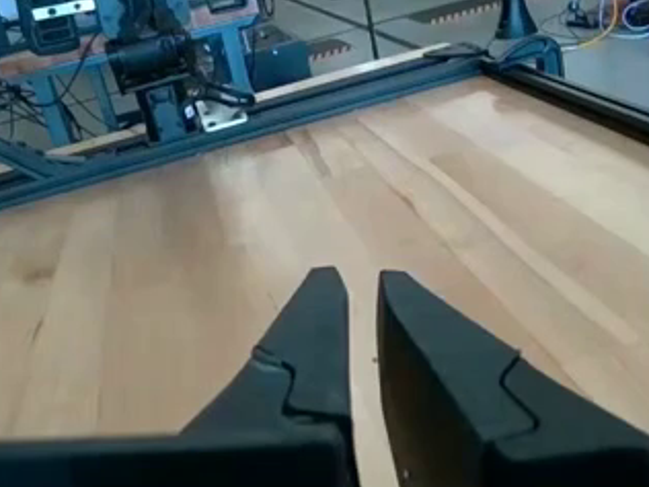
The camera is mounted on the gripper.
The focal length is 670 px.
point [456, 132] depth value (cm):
63.4
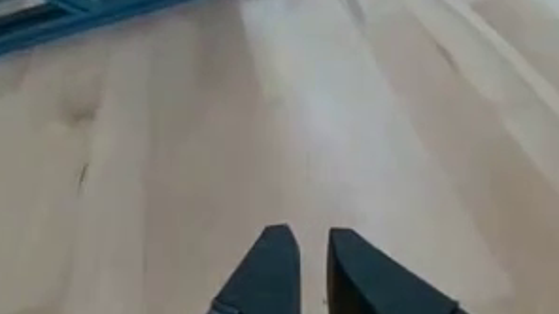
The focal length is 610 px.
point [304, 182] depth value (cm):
39.0
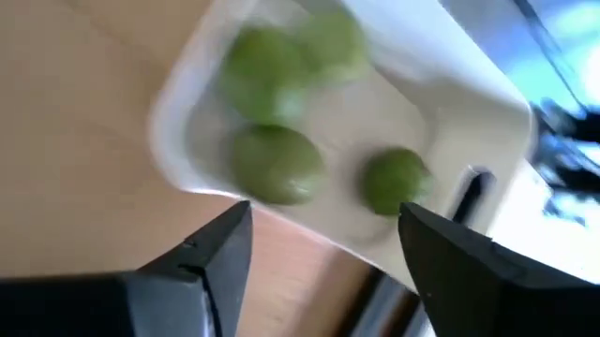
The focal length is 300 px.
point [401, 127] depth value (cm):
24.0
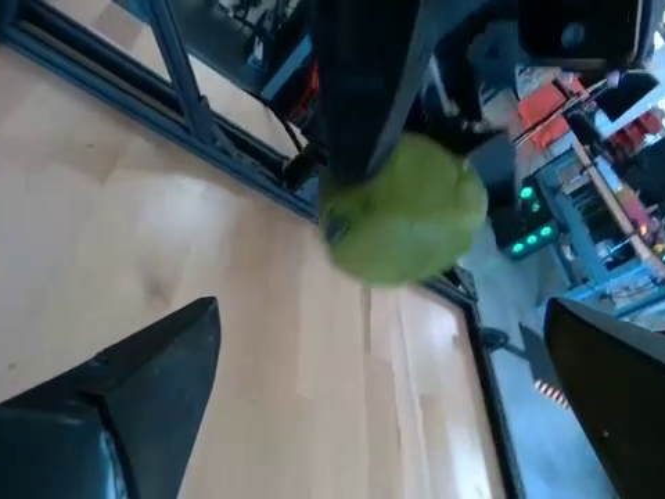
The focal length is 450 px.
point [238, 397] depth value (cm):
40.3
